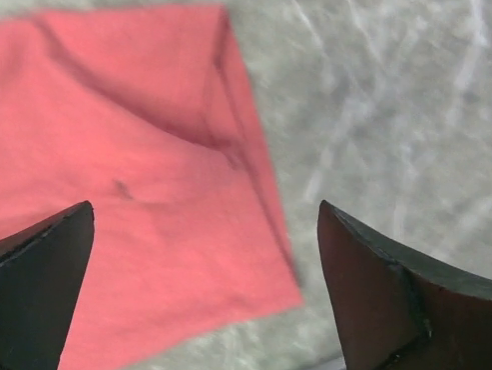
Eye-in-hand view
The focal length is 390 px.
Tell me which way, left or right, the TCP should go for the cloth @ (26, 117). Left.
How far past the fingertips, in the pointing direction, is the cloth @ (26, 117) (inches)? 3.9in.
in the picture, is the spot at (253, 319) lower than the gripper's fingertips Yes.
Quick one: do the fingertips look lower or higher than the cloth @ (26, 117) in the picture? Lower.
